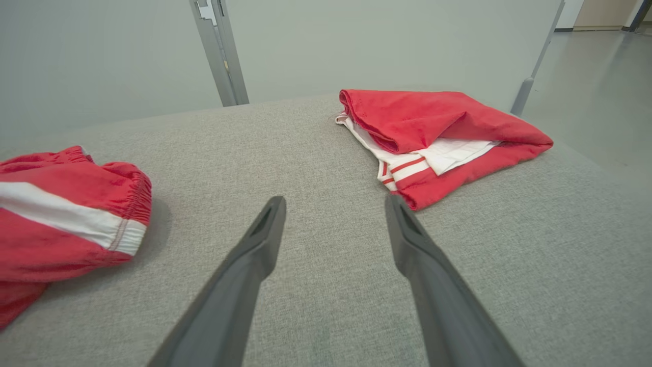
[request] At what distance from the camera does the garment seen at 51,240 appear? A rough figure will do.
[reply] Roughly 6 inches.
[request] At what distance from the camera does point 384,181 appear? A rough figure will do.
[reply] Roughly 9 inches.
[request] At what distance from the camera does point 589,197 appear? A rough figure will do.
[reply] Roughly 9 inches.
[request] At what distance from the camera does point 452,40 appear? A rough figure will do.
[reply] Roughly 29 inches.
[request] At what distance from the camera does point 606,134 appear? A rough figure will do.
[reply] Roughly 42 inches.
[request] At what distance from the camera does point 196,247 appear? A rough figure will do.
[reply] Roughly 8 inches.
